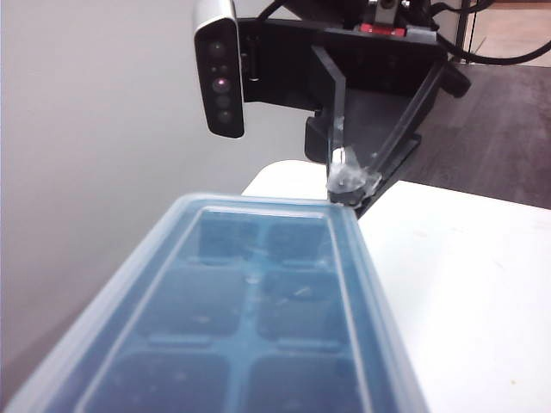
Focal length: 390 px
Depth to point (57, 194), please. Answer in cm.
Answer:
Roughly 59.4 cm.
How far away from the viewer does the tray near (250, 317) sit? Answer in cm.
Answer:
Its depth is about 12.6 cm.
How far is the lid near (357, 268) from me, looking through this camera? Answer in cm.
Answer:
13.4 cm from the camera.
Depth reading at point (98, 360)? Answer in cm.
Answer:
Close to 11.6 cm.
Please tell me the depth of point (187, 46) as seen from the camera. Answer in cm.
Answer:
About 74.4 cm from the camera.
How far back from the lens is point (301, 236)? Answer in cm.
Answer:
14.4 cm, roughly.
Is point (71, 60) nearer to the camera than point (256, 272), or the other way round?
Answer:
Point (256, 272) is the nearer one.
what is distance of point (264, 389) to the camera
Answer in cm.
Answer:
That's 10.9 cm.
